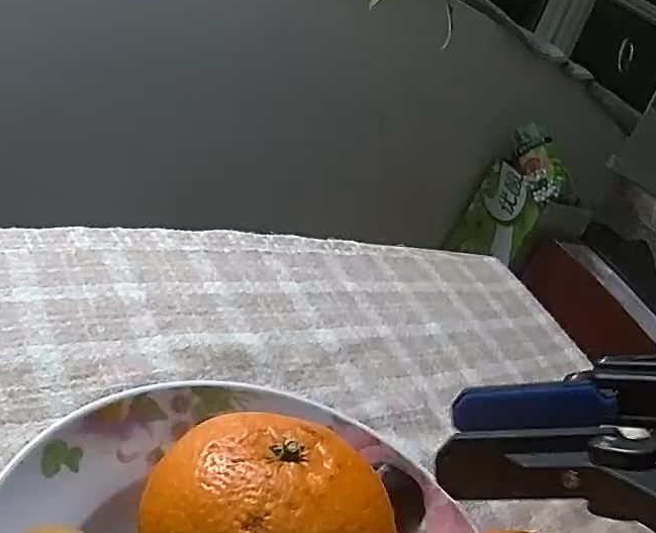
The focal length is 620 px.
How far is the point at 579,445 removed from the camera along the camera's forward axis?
15.6 cm

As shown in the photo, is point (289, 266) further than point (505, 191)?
No

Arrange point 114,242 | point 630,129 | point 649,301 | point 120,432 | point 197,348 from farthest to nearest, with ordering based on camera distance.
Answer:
point 630,129, point 649,301, point 114,242, point 197,348, point 120,432

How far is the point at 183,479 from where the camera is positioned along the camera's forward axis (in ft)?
0.480

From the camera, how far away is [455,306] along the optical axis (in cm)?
42.9

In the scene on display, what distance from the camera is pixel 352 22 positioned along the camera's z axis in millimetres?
671

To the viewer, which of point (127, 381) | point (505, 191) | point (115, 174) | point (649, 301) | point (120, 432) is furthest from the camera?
point (649, 301)

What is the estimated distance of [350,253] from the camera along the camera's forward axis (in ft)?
1.390

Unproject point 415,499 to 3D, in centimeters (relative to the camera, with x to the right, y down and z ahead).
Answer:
(3.5, 8.0, 21.2)

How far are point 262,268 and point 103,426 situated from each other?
187mm

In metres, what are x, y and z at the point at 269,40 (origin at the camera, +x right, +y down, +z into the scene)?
(-0.047, -0.238, 0.626)

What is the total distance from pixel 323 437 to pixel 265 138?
1.872 ft

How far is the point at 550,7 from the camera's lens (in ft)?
6.525

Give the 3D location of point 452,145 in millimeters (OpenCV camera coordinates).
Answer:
(189, -180, 894)

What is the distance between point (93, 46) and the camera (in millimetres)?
521

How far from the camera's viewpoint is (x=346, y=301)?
364 mm

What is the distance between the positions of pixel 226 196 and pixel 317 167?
0.416 ft

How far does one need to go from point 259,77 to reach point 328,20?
0.339ft

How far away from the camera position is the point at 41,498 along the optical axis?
0.482ft

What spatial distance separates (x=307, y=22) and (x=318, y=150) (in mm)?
171

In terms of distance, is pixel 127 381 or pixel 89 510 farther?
pixel 127 381

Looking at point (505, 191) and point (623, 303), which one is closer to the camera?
point (623, 303)

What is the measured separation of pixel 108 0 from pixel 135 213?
24.8cm
